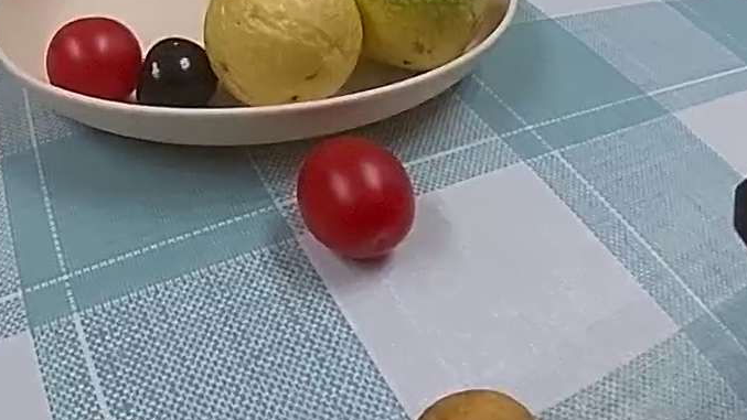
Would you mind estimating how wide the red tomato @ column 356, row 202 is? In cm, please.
2.8 cm
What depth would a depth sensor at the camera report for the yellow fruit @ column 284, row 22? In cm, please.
17.5 cm
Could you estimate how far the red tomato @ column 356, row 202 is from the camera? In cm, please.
16.0 cm
